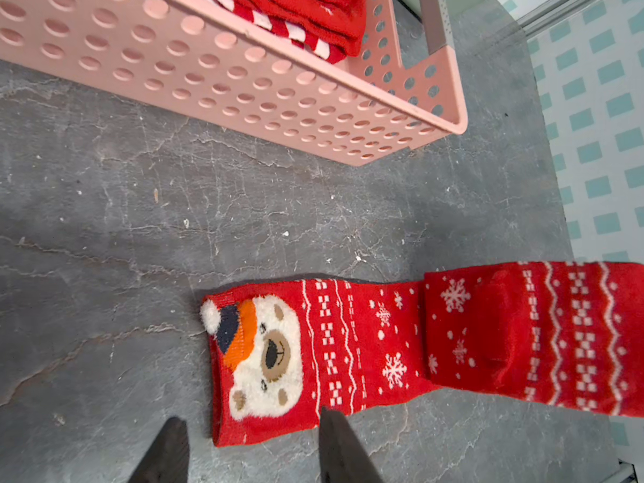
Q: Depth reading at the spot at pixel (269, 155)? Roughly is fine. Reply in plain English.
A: 243 mm.
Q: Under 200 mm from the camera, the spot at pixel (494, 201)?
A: no
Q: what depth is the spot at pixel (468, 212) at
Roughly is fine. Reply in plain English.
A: It's about 437 mm away.
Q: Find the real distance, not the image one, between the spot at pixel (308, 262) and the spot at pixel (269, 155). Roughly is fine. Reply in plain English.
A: Approximately 74 mm.
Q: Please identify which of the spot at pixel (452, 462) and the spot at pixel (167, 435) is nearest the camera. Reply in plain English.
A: The spot at pixel (167, 435) is closer.
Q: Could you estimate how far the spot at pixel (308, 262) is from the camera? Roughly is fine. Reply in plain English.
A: The spot at pixel (308, 262) sits about 249 mm away.
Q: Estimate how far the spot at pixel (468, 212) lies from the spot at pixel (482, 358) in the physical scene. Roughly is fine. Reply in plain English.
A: Roughly 198 mm.
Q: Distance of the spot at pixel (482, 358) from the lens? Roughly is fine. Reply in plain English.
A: 276 mm from the camera.
